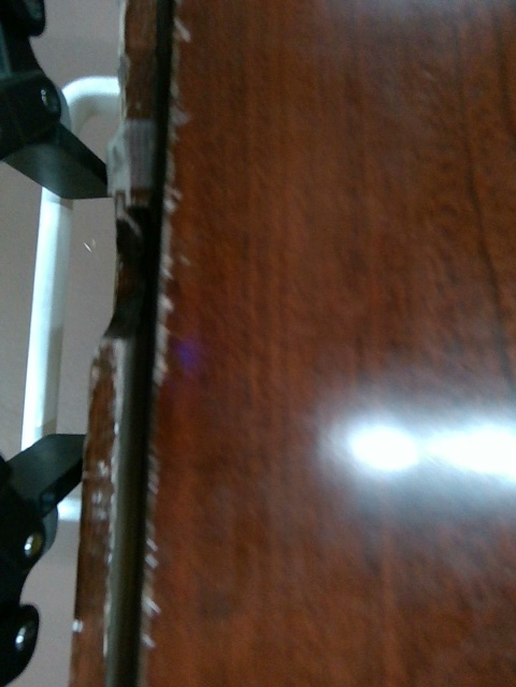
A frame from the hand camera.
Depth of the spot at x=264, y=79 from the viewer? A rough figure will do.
About 4 in

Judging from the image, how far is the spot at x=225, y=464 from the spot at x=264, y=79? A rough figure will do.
About 4 in

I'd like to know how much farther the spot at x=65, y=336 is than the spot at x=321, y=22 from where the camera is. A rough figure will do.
About 8 in

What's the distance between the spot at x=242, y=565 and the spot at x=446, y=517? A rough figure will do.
About 2 in

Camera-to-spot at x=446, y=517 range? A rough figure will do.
About 4 in

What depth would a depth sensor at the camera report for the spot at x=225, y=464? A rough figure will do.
About 4 in

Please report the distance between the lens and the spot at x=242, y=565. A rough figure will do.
About 4 in

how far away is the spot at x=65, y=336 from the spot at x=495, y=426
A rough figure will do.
About 11 in

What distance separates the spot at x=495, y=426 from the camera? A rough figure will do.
About 4 in

